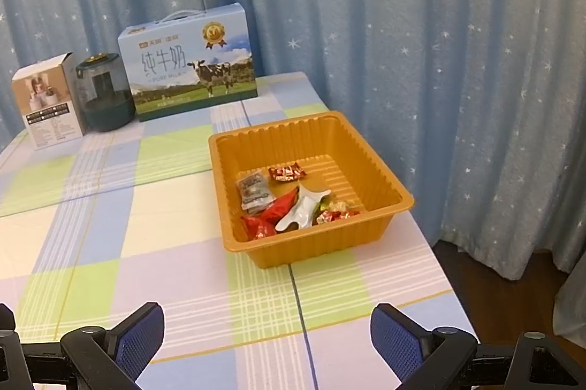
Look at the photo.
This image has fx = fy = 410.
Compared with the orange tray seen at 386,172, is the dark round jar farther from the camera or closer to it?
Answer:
Farther
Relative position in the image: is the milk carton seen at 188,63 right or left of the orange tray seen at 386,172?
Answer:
Left
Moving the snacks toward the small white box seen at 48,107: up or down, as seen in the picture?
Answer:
Up
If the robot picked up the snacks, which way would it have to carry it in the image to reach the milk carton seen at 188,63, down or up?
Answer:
Up
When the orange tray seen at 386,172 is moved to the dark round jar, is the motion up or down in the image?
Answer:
Up
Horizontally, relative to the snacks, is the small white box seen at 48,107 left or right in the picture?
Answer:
Left
